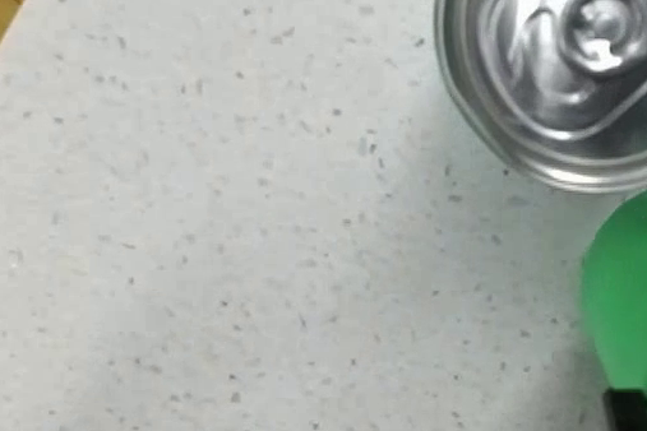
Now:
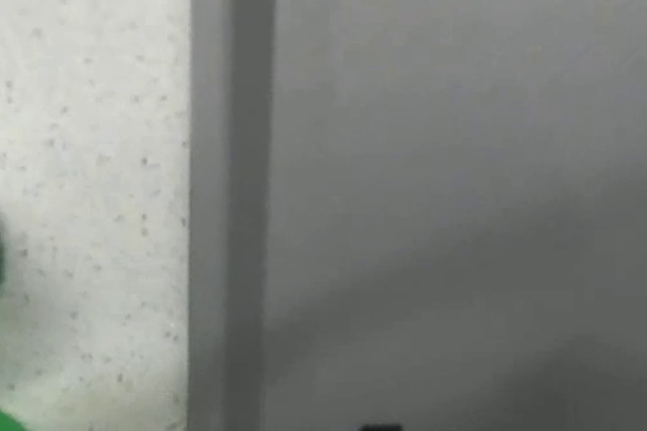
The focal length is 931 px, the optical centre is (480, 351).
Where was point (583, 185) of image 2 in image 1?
out of view
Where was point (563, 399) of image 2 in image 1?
out of view
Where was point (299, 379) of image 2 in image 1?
out of view
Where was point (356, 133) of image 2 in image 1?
out of view
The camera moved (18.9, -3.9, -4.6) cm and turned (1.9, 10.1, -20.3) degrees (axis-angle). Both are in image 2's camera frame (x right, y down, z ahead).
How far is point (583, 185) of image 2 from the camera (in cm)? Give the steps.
Same point in image 1: out of view, so can't triangulate
Estimated depth ≈ 28.9 cm
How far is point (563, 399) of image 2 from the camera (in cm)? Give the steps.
Same point in image 1: out of view, so can't triangulate
Estimated depth ≈ 31.3 cm
